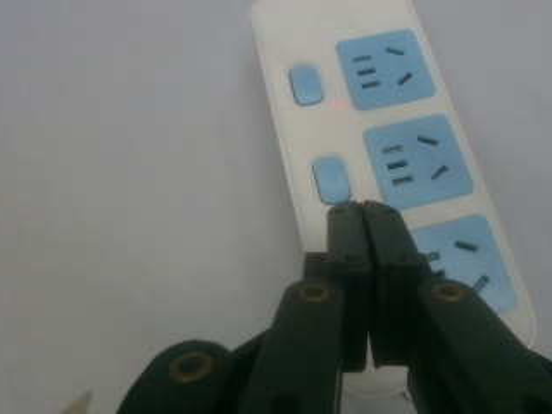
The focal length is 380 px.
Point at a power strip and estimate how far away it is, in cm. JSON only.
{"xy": [375, 144], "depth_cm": 14.2}
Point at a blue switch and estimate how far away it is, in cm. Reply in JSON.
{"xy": [328, 168], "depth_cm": 13.9}
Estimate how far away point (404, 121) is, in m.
0.145
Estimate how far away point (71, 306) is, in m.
0.151
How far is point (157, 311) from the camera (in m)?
0.151
